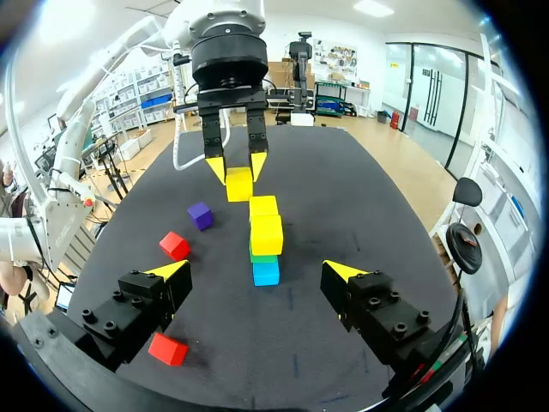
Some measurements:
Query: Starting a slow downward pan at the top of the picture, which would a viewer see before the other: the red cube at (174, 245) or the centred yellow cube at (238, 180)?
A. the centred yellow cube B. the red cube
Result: A. the centred yellow cube
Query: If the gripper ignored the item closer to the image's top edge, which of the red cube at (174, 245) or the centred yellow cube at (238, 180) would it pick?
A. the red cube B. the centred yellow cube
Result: A. the red cube
